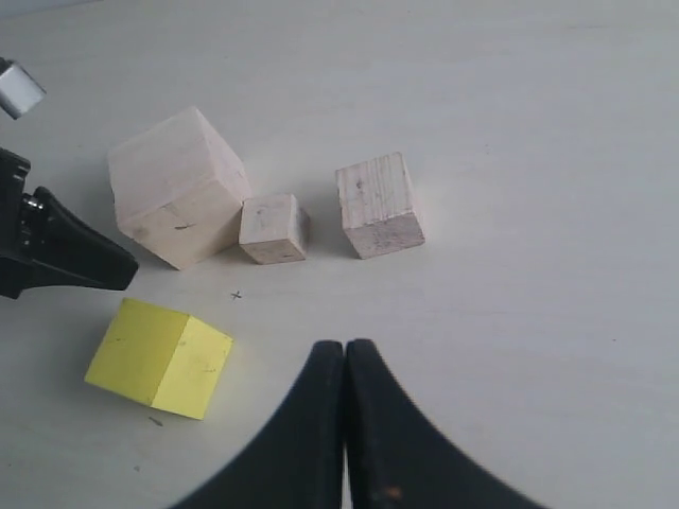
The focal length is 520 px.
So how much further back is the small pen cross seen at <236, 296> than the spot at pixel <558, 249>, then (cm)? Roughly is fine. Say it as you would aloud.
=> seven centimetres
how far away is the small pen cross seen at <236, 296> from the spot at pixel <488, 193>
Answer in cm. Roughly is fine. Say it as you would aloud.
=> twenty-one centimetres
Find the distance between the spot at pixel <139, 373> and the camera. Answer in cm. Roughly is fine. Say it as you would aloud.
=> thirty-four centimetres
